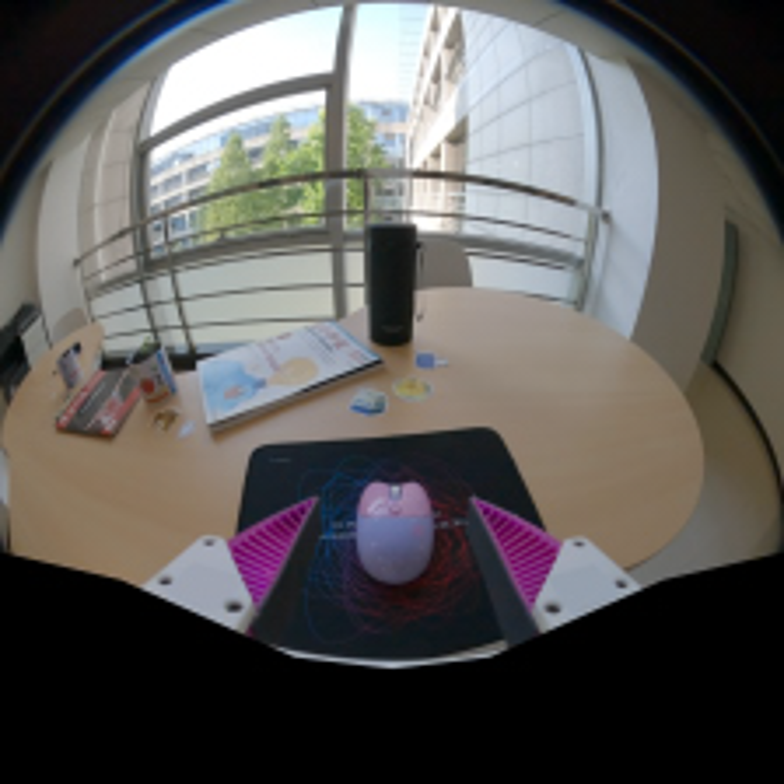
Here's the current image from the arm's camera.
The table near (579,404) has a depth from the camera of 41.9 cm.
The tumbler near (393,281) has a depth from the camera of 47.2 cm.
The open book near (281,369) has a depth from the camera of 45.8 cm.
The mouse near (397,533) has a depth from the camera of 22.0 cm.
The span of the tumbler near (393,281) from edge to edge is 8.1 cm.
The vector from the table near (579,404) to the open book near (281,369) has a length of 47.3 cm.
